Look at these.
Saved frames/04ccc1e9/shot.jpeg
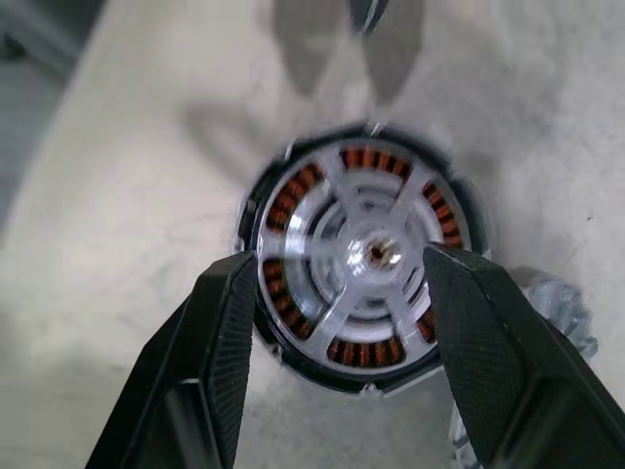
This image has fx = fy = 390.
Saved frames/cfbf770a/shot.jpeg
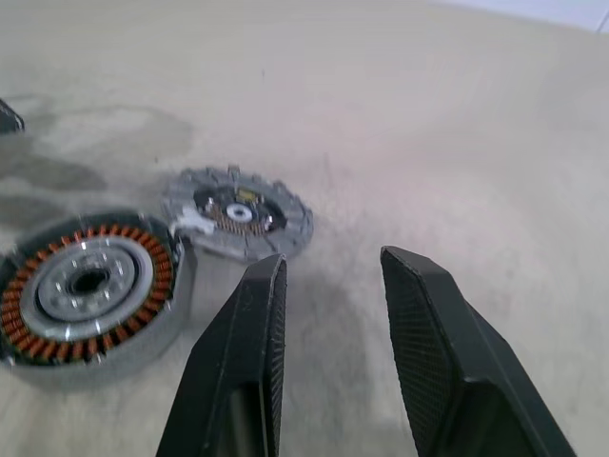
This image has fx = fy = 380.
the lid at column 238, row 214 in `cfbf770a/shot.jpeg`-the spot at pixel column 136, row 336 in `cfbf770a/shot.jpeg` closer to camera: spot at pixel column 136, row 336 in `cfbf770a/shot.jpeg`
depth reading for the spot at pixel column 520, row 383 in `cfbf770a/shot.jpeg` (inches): 2.3
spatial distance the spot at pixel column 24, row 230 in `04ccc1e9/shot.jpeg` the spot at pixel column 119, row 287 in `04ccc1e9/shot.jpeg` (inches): 1.8
